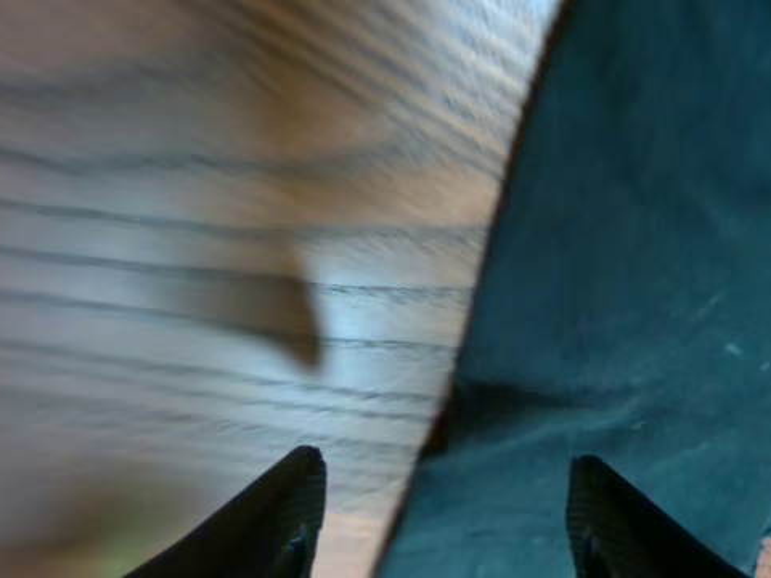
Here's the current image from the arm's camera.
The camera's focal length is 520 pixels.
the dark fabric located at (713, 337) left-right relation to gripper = Right
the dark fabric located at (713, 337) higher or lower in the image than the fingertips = Higher
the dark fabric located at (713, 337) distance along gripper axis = 3.3 cm
